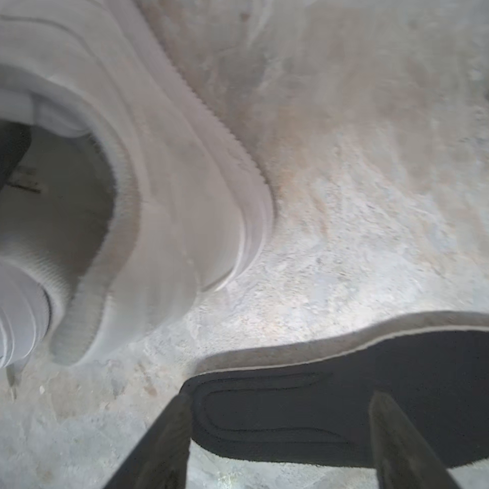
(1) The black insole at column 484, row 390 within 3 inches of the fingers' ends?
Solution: no
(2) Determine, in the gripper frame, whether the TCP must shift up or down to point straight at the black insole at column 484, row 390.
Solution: down
